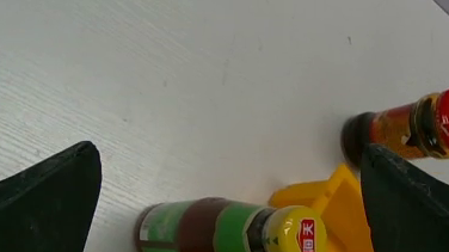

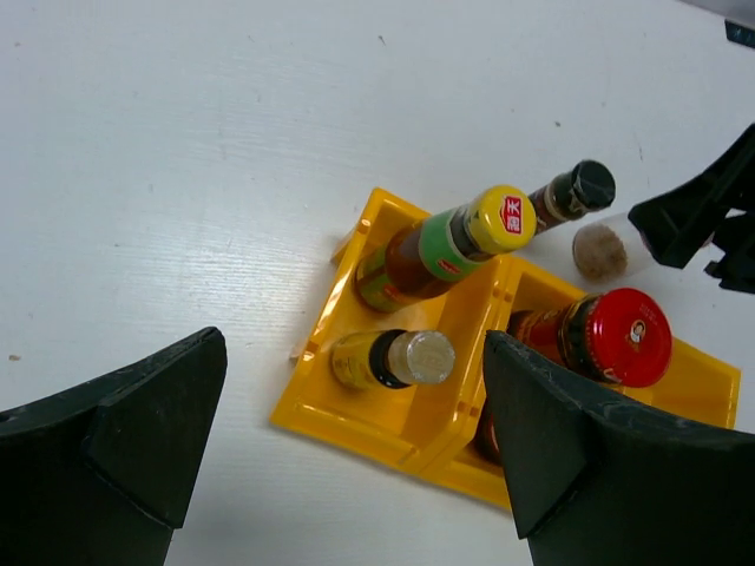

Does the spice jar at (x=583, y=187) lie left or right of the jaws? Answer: Right.
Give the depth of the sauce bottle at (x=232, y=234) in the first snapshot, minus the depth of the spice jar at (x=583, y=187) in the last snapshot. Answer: -7.8 cm.
